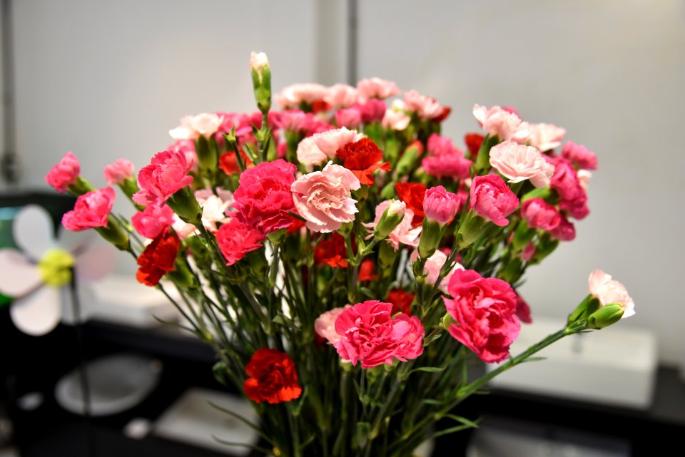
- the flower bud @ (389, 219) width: 1.0 centimetres
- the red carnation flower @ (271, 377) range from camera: 43.0 centimetres
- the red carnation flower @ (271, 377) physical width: 3.7 centimetres
